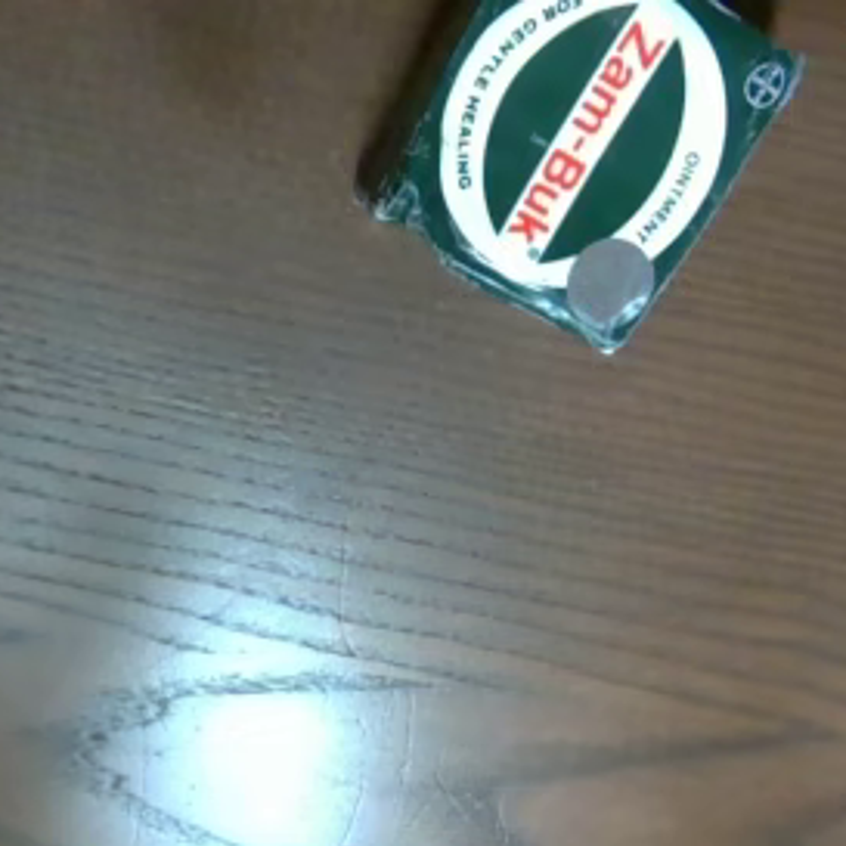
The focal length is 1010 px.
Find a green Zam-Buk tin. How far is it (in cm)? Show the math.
Position in the image: (565, 156)
Edge pixels: (453, 51), (708, 215)
Apparent span = sqrt((708 - 453)^2 + (215 - 51)^2) = 303 px
True span ≈ 5.9 cm
Distance = focal length * true span / apparent span = 1010 * 5.9 / 303 = 19.7 cm
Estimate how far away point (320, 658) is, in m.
0.268
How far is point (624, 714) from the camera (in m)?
0.278
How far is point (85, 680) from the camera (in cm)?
26.9
